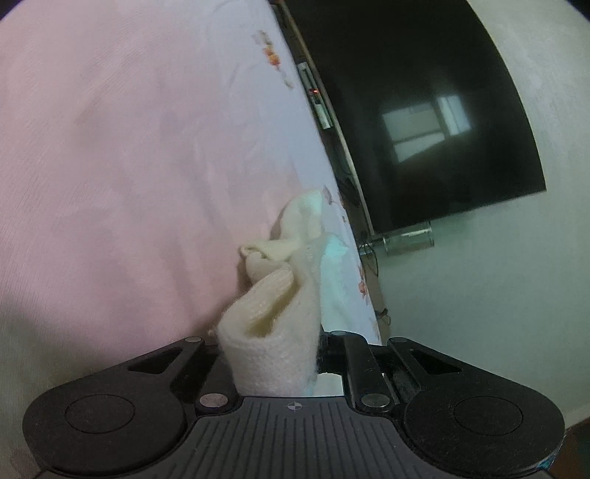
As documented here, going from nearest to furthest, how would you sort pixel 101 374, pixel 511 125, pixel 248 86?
pixel 101 374
pixel 248 86
pixel 511 125

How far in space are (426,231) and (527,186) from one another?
0.430m

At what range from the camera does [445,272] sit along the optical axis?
107.4 centimetres

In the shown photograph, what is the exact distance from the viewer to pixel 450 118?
2.291 ft

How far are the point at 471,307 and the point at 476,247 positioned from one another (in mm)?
281

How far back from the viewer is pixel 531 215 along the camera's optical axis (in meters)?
0.873

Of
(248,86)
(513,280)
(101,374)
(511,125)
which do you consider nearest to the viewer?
(101,374)

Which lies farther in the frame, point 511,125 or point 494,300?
point 494,300

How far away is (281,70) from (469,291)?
1.172 metres

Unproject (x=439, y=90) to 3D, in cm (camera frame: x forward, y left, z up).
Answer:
(68.1, -46.1, 53.7)

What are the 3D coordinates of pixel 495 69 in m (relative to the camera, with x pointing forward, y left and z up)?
(0.576, -0.669, 0.632)

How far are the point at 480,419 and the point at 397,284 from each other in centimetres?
117.5

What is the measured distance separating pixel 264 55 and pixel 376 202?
689mm

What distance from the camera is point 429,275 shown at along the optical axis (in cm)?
109.8

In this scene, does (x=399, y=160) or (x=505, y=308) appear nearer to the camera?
(x=399, y=160)

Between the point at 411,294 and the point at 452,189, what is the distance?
0.543m

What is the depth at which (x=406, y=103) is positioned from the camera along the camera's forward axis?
2.412ft

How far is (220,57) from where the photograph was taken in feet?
0.496

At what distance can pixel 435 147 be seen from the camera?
0.744m

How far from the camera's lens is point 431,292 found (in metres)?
1.114

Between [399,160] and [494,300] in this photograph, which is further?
[494,300]

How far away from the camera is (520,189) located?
66.4 cm

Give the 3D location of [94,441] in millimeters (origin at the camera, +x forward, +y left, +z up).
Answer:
(37, 44, -40)
